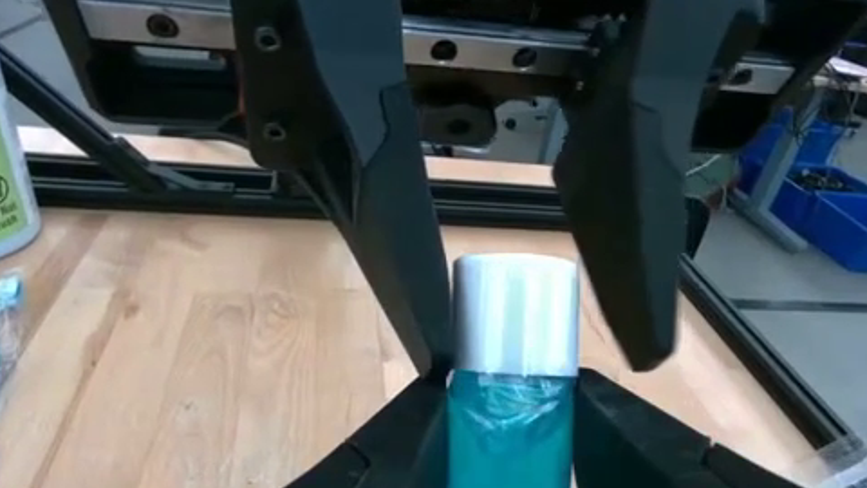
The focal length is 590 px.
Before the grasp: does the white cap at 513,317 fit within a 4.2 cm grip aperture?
Yep
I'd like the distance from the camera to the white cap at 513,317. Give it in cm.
Approx. 9.5 cm
